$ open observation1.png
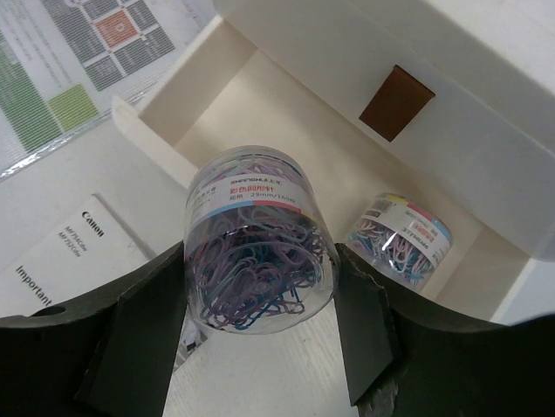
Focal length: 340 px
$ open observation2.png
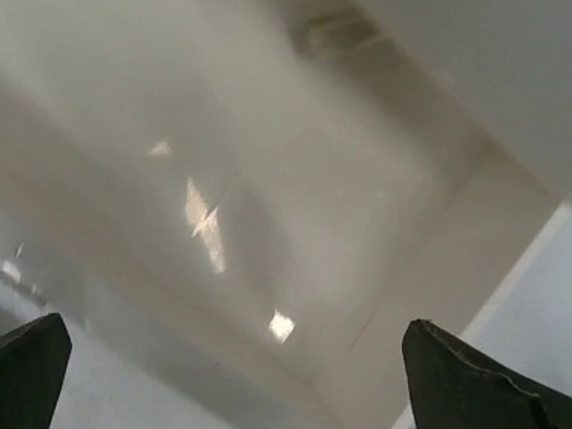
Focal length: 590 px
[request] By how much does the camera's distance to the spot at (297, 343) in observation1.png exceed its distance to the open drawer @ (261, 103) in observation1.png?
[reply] ~6 cm
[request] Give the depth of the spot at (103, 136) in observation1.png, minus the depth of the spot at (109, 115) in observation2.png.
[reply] 12 cm
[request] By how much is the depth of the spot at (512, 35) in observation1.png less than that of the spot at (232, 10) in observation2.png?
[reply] 13 cm
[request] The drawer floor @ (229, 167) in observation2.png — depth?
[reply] ~24 cm
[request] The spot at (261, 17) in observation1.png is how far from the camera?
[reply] ~18 cm
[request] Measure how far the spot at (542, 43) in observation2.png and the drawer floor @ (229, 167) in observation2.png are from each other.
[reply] ~13 cm
